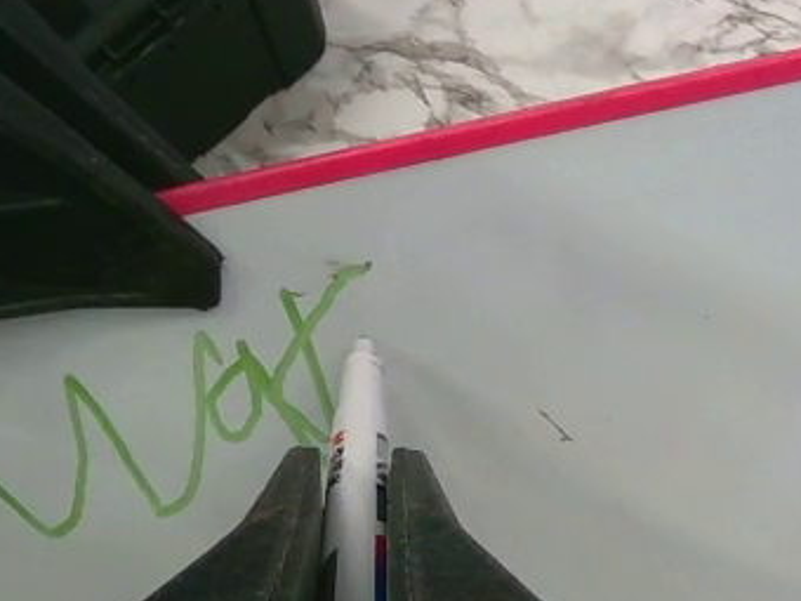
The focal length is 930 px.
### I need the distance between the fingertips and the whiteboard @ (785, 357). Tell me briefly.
10.3 centimeters, roughly.

